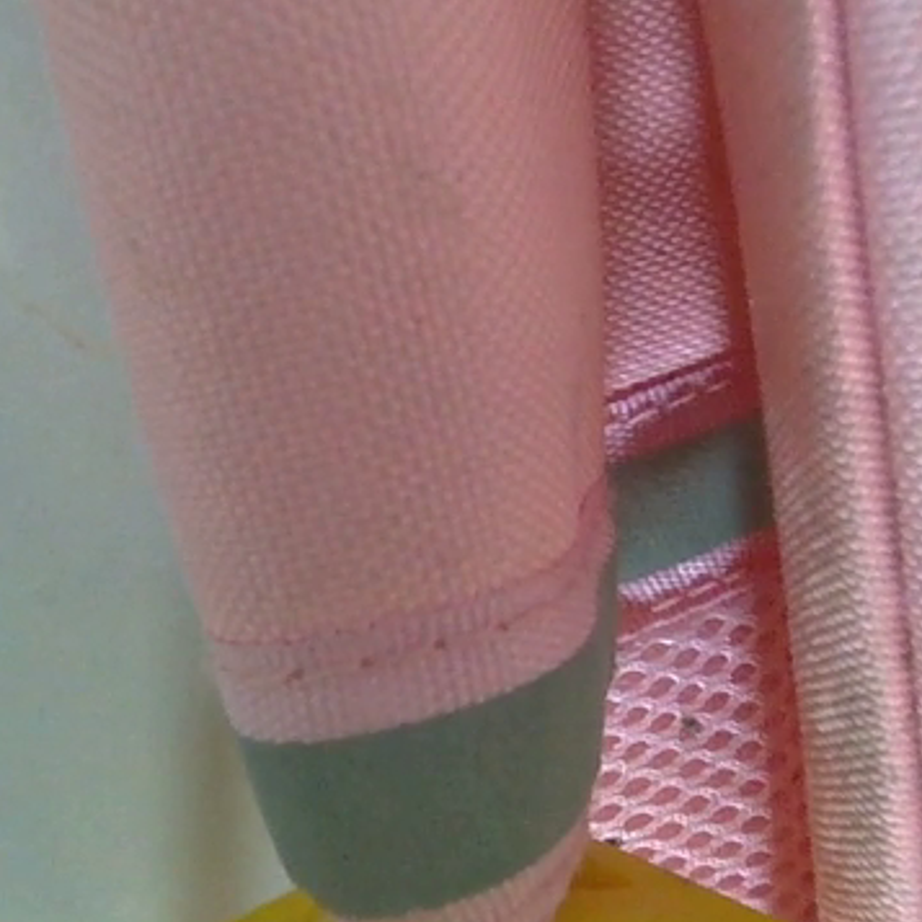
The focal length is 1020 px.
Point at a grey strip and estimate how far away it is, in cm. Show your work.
Pixel: (411, 817)
Edges: (279, 853), (602, 707)
Size in pixels = sqrt((602 - 279)**2 + (853 - 707)**2) = 354 px
Actual size ~ 2.3 cm
Distance = focal length * actual size / size in pixels = 1020 * 2.3 / 354 = 6.6 cm
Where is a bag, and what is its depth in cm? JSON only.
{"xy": [796, 207], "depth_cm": 8.0}
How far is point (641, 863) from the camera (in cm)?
8.2
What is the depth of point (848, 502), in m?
0.085
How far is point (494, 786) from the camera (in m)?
0.061
